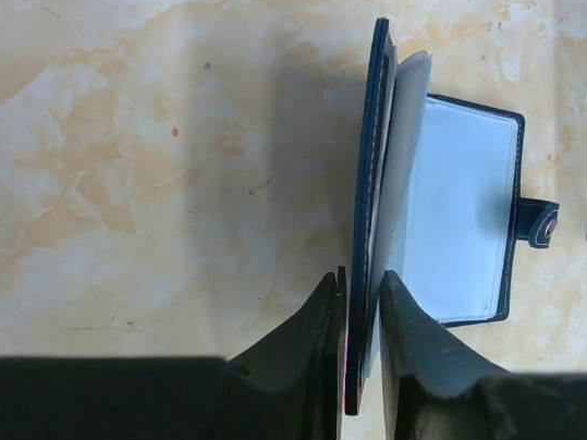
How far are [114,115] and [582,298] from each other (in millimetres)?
257

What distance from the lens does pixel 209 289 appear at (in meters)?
0.17

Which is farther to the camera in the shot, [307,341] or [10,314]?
[10,314]

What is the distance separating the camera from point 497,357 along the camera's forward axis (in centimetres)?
23.0

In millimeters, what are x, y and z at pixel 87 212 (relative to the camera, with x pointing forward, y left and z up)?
(154, 62, 2)

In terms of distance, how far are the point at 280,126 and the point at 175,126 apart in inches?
1.44

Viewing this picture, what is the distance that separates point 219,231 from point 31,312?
60mm

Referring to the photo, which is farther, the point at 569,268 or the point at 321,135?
the point at 569,268

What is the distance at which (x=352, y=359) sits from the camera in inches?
4.93

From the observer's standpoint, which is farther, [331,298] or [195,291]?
[195,291]

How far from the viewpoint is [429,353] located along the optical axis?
80 mm

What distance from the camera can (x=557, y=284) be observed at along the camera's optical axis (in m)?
0.24

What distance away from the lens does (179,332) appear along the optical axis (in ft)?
0.55

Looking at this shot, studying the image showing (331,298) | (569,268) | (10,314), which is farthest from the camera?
(569,268)

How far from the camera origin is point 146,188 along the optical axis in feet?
0.52

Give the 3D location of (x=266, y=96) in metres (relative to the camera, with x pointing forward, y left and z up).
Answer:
(0.173, 0.009, 0.044)

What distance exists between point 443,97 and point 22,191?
0.16 meters

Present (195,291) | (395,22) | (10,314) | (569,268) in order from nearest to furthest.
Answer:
(10,314)
(195,291)
(395,22)
(569,268)

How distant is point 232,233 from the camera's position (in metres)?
0.17

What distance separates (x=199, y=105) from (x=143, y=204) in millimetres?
38

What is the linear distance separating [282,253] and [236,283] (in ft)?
0.07

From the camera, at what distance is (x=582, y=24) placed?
0.24 metres

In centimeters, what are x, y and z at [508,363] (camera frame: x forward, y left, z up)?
(23.3, -11.3, -7.6)
